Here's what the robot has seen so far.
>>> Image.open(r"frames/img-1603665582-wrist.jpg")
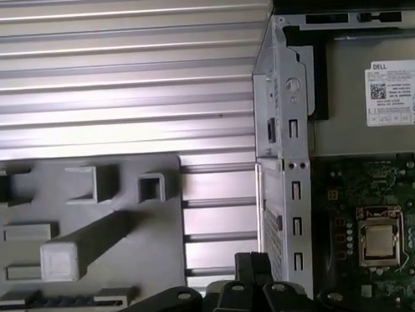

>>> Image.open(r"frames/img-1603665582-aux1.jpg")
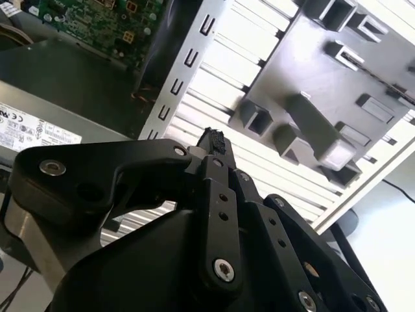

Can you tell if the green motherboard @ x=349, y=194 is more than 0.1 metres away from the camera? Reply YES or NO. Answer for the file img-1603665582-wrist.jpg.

YES.

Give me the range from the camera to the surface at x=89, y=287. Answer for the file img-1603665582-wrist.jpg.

0.376 metres.

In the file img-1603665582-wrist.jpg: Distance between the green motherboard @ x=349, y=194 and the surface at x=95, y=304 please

0.300 metres.

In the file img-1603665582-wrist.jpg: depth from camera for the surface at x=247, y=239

0.373 metres.

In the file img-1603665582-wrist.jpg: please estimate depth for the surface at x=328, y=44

0.214 metres.

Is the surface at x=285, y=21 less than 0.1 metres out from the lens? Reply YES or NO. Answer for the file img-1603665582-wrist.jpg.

NO.

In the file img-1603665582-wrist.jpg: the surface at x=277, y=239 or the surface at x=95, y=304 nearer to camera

The surface at x=277, y=239.

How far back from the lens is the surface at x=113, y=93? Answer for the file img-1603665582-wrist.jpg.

0.382 metres.

